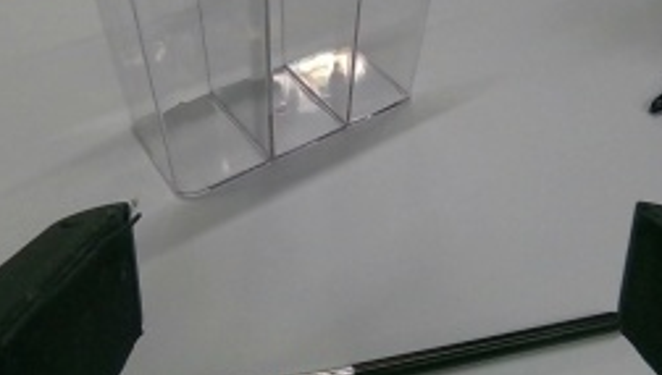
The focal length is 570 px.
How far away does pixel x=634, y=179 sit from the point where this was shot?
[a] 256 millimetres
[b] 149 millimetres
[a] 256 millimetres
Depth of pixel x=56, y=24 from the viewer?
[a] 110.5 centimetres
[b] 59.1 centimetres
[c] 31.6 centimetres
[c] 31.6 centimetres
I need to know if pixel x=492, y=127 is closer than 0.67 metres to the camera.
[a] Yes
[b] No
[a] Yes
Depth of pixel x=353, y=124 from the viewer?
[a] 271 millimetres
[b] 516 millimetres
[a] 271 millimetres
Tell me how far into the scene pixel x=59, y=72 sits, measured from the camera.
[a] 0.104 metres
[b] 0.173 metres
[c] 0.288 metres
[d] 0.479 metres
[c] 0.288 metres
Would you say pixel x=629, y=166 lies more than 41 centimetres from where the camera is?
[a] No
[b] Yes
[a] No
